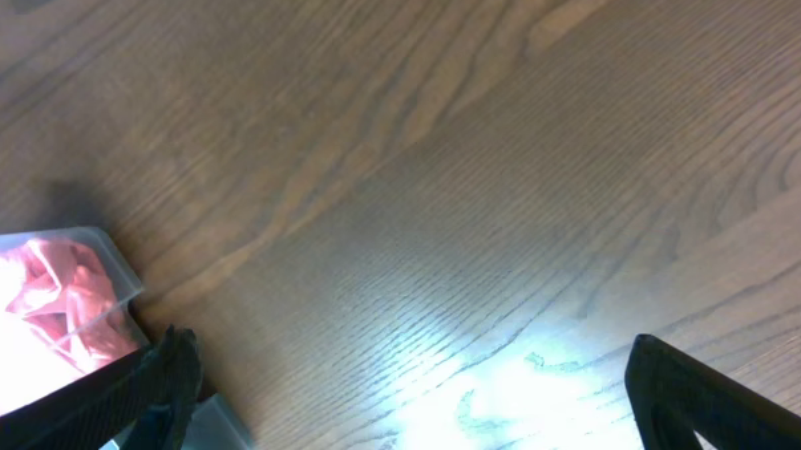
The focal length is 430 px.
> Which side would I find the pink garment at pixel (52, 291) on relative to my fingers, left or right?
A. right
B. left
B
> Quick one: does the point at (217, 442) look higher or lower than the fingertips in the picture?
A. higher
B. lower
B
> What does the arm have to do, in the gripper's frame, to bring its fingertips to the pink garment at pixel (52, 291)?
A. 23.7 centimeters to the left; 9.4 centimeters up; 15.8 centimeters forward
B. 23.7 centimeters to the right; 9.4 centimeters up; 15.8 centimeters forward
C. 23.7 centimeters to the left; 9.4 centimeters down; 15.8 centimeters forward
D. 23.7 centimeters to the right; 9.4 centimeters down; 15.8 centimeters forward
C
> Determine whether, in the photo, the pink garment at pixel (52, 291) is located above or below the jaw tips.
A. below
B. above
B
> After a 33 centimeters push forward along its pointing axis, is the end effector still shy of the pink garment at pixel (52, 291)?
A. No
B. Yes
A
